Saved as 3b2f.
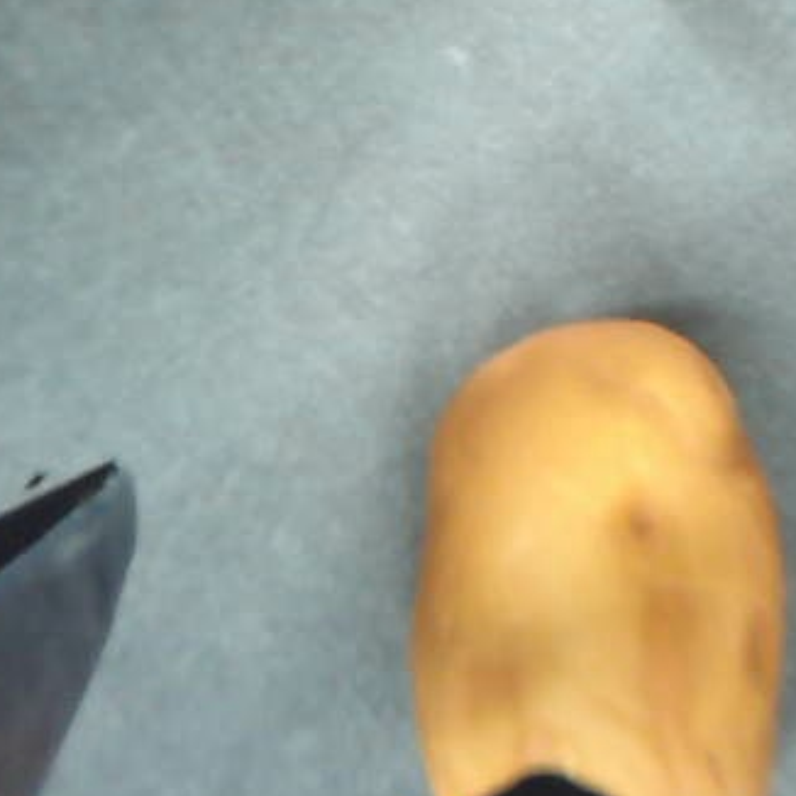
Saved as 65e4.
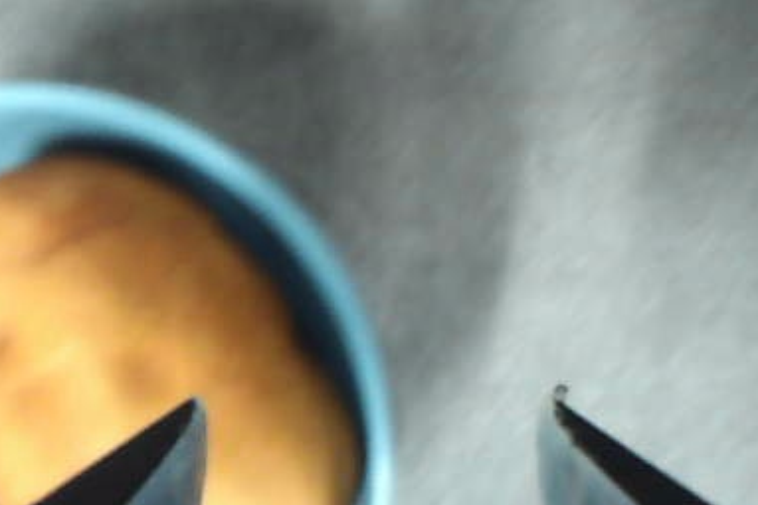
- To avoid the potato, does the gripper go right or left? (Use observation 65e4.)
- Right.
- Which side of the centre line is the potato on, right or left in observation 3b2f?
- Right.
